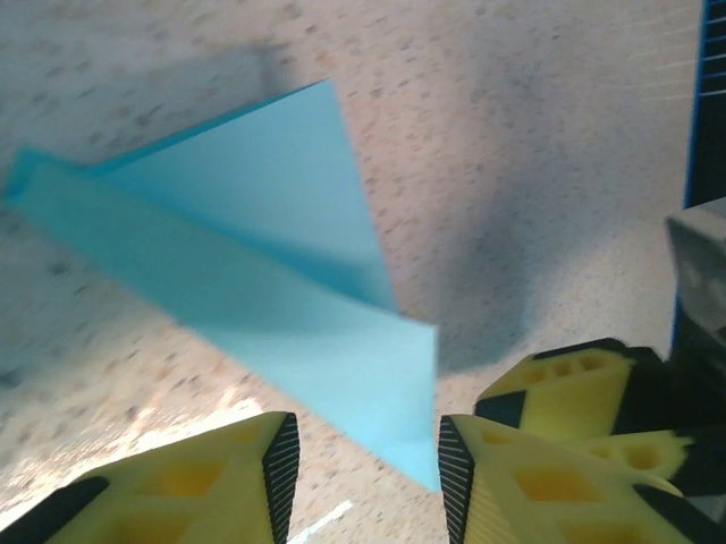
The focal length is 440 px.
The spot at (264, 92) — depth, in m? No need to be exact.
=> About 0.13 meters from the camera.
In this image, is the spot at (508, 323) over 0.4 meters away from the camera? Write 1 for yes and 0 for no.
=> 0
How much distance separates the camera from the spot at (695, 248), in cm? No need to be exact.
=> Its depth is about 14 centimeters.
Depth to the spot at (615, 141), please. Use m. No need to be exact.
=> Maybe 0.32 meters.
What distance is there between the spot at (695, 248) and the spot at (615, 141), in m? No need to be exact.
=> Just about 0.21 meters.
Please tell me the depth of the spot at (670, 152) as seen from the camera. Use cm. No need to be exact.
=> It's about 42 centimeters away.
